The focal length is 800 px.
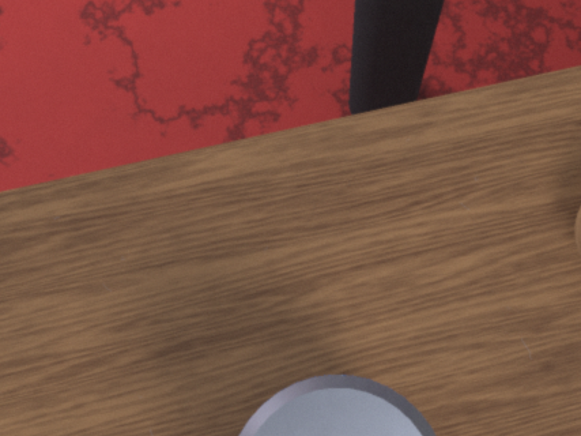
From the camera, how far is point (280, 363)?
0.361 m

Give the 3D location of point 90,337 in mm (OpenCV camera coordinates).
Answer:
(-89, 53, 368)

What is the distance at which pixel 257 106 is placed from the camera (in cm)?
108.1

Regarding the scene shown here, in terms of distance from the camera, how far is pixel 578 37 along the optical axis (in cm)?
108.4

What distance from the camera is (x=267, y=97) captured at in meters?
1.083

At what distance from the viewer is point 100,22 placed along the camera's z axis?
1121 millimetres

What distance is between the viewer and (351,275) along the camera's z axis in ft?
1.209

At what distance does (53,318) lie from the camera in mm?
371

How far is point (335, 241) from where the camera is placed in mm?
373

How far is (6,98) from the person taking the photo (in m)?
1.100
